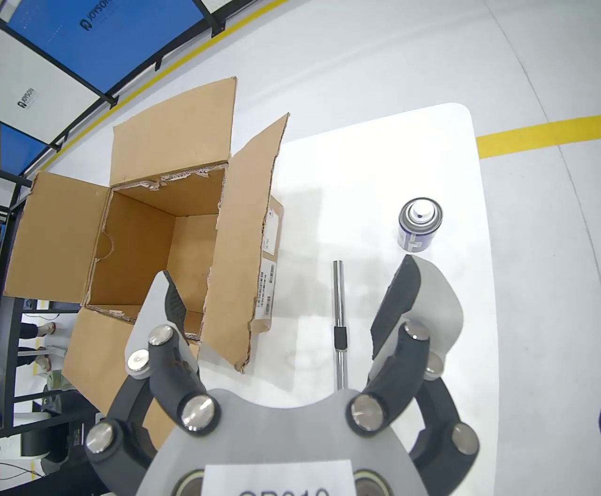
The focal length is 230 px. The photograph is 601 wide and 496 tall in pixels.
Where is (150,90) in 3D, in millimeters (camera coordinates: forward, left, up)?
(2003, 1329, 1514)

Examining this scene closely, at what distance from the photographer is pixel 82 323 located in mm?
380

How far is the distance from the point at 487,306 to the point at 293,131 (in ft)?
4.023

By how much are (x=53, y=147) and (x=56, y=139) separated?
165mm

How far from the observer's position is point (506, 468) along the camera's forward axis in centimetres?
59.4

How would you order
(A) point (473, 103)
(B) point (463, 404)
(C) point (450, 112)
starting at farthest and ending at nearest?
(A) point (473, 103)
(C) point (450, 112)
(B) point (463, 404)

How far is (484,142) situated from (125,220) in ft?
3.918

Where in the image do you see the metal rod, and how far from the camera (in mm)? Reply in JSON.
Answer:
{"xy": [340, 300], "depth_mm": 359}

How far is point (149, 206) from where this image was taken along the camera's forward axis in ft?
1.664

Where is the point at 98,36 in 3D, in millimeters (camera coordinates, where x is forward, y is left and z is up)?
(1651, 1616, 1812)

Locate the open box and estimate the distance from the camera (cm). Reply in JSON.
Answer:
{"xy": [174, 130], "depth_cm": 33.5}

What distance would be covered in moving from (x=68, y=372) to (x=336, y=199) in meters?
0.540

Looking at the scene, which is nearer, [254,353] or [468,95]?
[254,353]

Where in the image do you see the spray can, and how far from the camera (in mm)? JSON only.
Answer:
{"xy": [419, 223], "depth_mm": 241}

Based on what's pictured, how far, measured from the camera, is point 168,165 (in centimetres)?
33.8

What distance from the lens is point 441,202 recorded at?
328 mm

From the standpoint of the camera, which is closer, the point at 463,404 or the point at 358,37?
the point at 463,404

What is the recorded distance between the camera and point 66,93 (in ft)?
6.838

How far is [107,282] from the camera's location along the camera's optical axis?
1.459 feet

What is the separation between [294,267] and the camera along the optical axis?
40.7 centimetres

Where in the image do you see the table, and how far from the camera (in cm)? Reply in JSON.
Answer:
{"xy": [422, 155], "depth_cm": 35.0}
